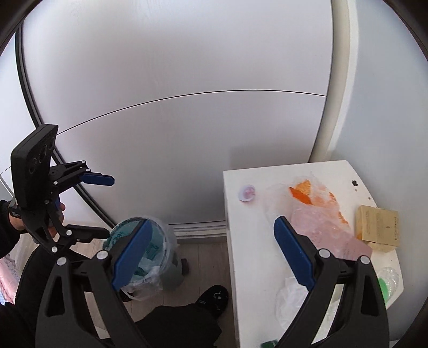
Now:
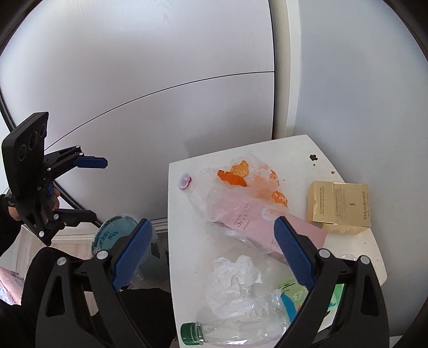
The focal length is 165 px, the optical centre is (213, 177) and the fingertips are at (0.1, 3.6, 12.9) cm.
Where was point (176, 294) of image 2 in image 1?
[243, 315]
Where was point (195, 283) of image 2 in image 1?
[264, 302]
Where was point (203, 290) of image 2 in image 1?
[273, 308]
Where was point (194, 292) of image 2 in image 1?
[263, 310]
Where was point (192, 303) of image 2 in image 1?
[261, 323]
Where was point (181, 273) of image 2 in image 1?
[249, 292]
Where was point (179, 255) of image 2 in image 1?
[246, 273]
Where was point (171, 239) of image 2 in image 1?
[236, 256]
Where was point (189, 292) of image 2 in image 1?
[258, 311]
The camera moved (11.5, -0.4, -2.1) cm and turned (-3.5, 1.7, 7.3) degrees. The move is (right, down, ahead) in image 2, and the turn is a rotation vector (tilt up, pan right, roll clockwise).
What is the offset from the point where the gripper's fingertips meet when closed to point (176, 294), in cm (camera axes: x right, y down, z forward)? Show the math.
Match in image 1: (243, 315)
Lens distortion: too large to triangulate
Depth by eye ≈ 19.8 cm
Right of the camera ≈ -5.7 cm
Down from the camera ≈ 17.7 cm
From the fingertips = (right, down, depth) - fingertips = (-5.7, 17.7, 19.8) - (0.1, 3.6, 12.9) = (-5.8, 14.1, 6.9) cm
If I closed now, would that point be between the fingertips? no
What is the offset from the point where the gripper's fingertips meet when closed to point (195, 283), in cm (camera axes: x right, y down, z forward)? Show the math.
Match in image 1: (264, 302)
Lens distortion: too large to triangulate
Depth by eye ≈ 20.8 cm
Right of the camera ≈ -2.8 cm
Down from the camera ≈ 15.8 cm
From the fingertips = (right, down, depth) - fingertips = (-2.8, 15.8, 20.8) - (0.1, 3.6, 12.9) = (-2.9, 12.2, 7.9) cm
If I closed now, would that point be between the fingertips? no
